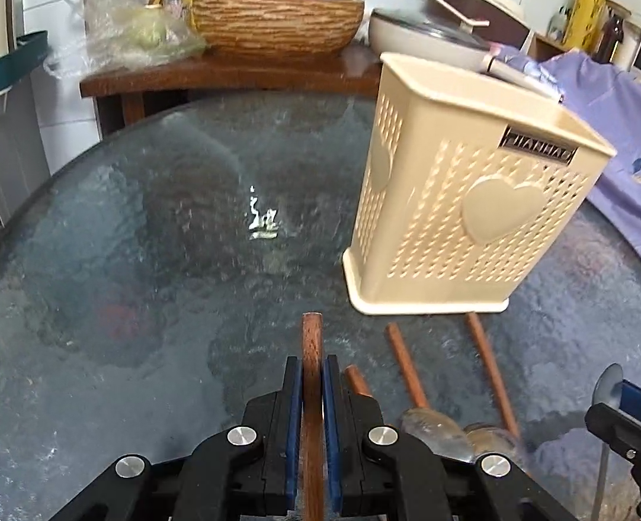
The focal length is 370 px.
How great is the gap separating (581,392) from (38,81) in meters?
1.032

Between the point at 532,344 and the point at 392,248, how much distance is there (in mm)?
154

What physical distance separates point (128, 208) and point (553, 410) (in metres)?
0.385

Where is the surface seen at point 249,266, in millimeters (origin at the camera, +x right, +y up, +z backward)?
(-53, -4, -266)

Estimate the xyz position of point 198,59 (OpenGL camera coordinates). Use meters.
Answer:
(-0.246, 0.411, -0.629)

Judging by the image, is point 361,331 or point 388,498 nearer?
point 388,498

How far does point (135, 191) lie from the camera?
0.312m

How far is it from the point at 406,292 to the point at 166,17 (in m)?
0.763

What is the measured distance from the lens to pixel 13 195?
0.567 meters

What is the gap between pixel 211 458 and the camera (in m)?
0.062

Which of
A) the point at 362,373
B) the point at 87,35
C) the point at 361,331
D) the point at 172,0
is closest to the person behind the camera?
the point at 362,373

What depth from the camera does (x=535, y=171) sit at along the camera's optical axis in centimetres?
16.7

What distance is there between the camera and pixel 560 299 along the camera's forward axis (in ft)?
0.955

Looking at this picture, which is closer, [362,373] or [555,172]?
[555,172]

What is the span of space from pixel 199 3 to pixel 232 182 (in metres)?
0.532

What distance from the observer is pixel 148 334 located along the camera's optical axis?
212mm

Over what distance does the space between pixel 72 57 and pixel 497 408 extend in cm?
84.1

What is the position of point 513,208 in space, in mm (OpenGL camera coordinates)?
(110, 30, -185)

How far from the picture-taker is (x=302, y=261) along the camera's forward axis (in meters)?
0.277

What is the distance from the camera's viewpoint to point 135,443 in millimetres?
163

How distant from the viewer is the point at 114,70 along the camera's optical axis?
571 millimetres

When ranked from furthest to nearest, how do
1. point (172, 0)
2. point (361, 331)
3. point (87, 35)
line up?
point (172, 0), point (87, 35), point (361, 331)

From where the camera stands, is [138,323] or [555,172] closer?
[555,172]
